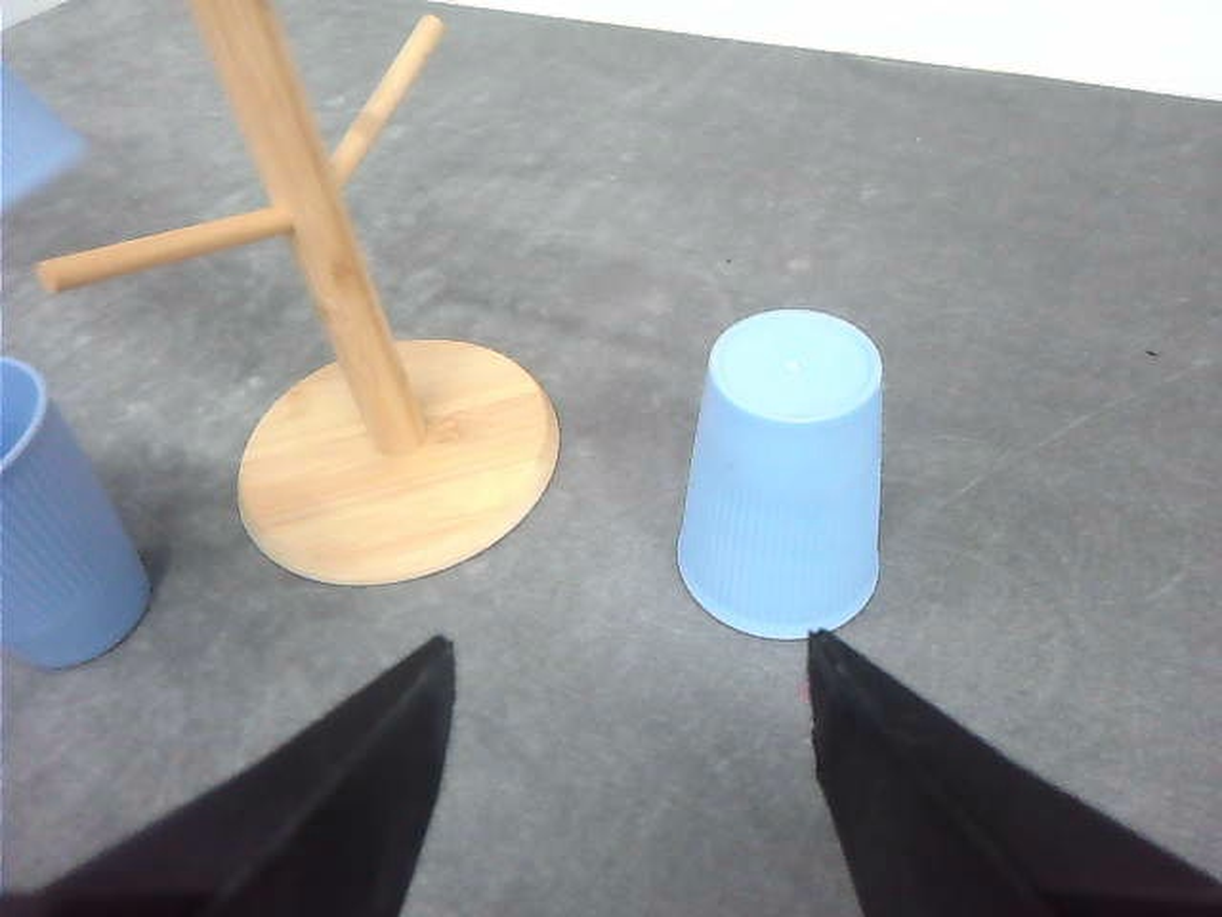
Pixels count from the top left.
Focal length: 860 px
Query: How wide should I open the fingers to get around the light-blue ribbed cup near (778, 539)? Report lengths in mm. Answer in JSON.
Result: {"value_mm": 67}
